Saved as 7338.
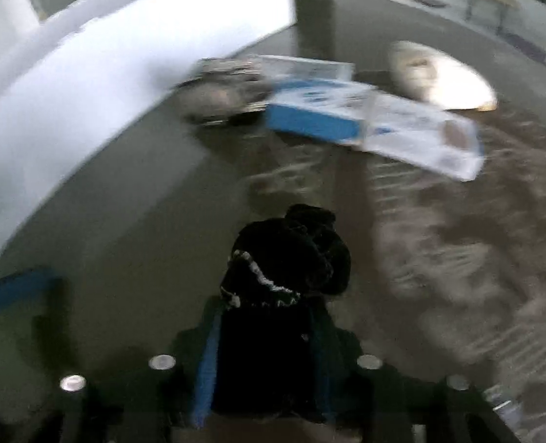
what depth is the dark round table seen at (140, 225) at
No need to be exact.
18 centimeters
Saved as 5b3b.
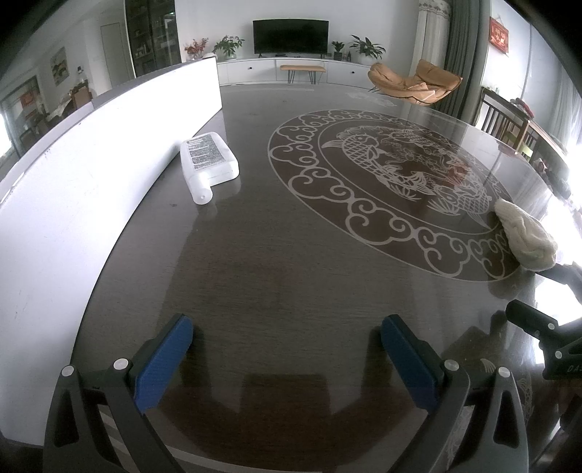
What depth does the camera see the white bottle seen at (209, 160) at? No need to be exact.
18 centimeters
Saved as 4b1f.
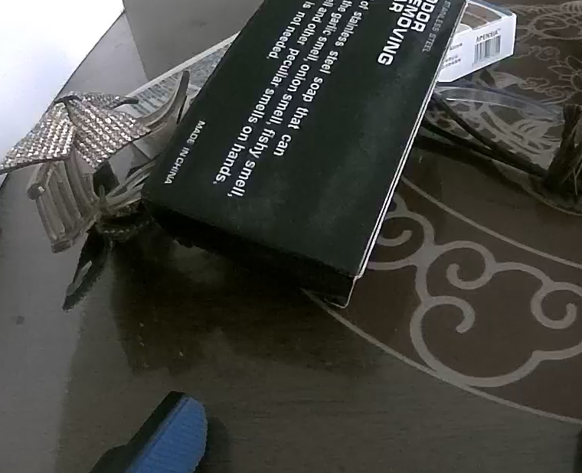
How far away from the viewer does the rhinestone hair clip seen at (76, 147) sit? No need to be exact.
14 centimeters
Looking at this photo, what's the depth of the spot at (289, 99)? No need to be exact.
12 centimeters
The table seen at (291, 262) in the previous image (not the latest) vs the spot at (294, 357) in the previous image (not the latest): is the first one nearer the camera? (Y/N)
N
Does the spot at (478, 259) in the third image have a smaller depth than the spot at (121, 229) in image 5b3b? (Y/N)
Y
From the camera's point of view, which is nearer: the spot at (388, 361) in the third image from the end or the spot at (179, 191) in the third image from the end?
The spot at (388, 361) in the third image from the end
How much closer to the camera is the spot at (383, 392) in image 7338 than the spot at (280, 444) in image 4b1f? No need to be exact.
5 centimeters
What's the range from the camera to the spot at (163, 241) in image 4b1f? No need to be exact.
17 centimeters
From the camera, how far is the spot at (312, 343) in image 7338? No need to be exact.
9 centimeters
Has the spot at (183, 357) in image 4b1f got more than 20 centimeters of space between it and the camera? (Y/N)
N
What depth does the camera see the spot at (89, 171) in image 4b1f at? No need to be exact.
14 centimeters
